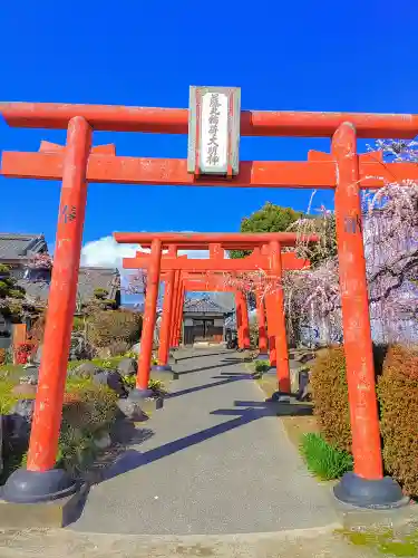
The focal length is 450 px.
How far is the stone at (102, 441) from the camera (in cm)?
696.1
